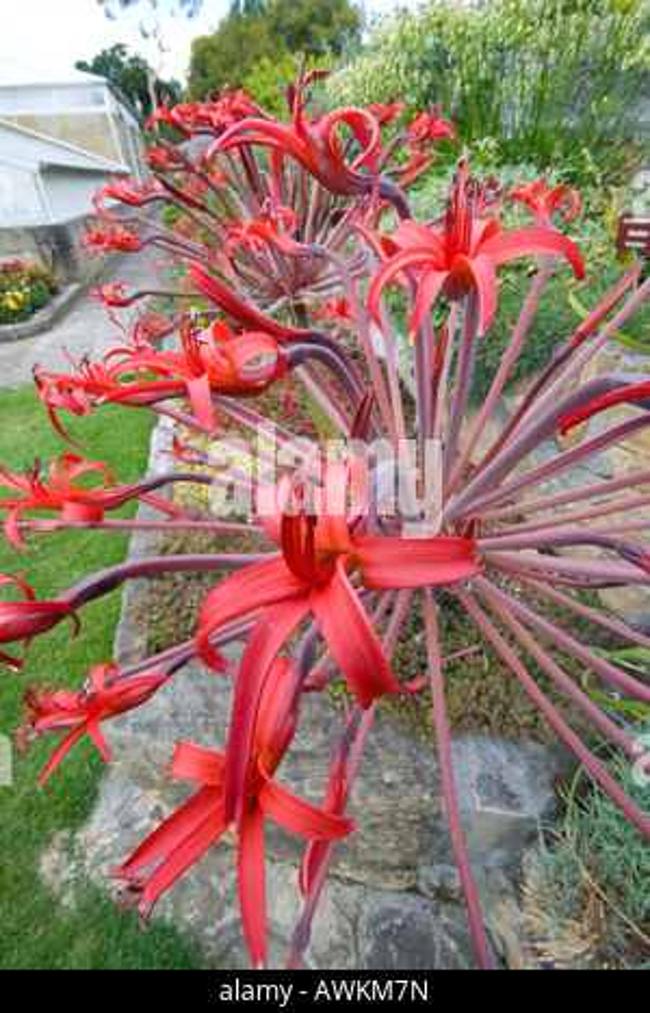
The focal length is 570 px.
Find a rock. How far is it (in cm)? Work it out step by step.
Pixel: (365, 871)
Endpoints: (109, 771), (516, 879)
Span in pixels = sqrt((516 - 109)**2 + (879 - 771)**2) = 421 px
Actual span ~ 31.2 cm
Depth = focal length * actual span / span in pixels = 570 * 31.2 / 421 = 42.2 cm
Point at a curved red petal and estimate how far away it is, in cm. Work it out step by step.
Pixel: (252, 693)
Endpoints: (226, 821), (289, 598)
Span in pixels = sqrt((289 - 226)**2 + (821 - 598)**2) = 232 px
Actual span ~ 6.5 cm
Depth = focal length * actual span / span in pixels = 570 * 6.5 / 232 = 16.0 cm
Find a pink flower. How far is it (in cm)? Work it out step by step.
Pixel: (319, 594)
Endpoints: (228, 819), (367, 472)
Span in pixels = sqrt((367 - 228)**2 + (819 - 472)**2) = 374 px
Actual span ~ 10.6 cm
Depth = focal length * actual span / span in pixels = 570 * 10.6 / 374 = 16.2 cm
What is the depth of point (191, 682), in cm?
44.1
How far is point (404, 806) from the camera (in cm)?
38.6
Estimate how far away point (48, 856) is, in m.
0.498
